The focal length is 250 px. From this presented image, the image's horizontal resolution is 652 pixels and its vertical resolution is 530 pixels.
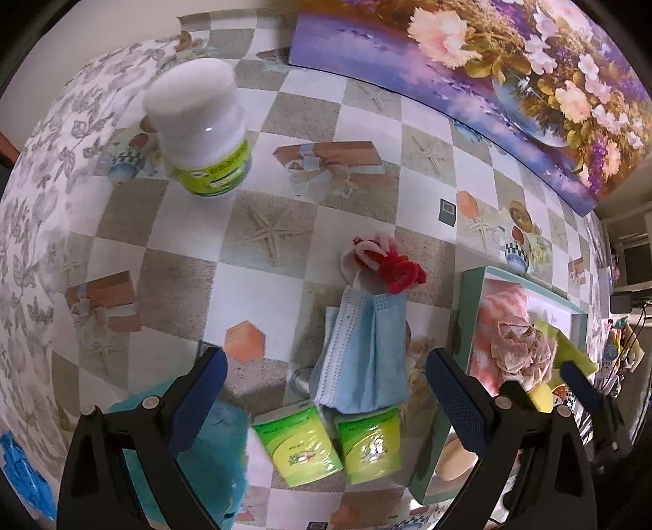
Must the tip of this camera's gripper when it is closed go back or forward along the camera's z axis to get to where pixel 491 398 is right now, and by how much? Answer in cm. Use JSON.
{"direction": "back", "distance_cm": 6.3}

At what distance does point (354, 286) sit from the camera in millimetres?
180

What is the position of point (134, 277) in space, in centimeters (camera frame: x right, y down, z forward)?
(-15.4, -0.2, 15.9)

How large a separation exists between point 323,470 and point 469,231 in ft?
0.82

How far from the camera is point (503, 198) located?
0.23 m

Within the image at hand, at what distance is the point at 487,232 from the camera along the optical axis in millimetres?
222

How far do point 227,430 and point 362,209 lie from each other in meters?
0.19

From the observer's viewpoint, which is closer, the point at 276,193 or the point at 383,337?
the point at 383,337

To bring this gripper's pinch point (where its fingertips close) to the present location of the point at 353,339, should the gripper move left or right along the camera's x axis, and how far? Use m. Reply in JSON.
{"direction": "right", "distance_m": 0.020}

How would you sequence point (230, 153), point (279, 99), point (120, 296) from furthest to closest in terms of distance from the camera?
point (279, 99) > point (120, 296) > point (230, 153)

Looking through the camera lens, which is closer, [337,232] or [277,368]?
[277,368]

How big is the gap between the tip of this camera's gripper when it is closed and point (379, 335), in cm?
5.1

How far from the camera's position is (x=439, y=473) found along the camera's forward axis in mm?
174

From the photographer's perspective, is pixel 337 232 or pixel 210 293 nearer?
pixel 210 293

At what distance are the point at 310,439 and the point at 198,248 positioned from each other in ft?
0.53

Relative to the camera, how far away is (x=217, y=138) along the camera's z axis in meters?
0.11

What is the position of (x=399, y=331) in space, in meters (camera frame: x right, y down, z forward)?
(0.054, 0.036, 0.170)

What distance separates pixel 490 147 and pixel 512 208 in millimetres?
90

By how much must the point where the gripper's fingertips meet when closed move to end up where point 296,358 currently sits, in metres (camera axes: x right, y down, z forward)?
(-0.021, 0.023, 0.046)

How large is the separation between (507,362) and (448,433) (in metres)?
0.07

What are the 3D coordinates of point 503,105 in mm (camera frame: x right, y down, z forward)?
(223, -217, 192)

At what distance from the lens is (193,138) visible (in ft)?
0.34

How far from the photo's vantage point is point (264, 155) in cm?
19.0

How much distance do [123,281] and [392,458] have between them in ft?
0.85

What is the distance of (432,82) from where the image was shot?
0.20 m

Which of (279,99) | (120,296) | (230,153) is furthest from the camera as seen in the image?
(279,99)

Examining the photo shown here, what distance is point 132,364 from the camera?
0.492ft
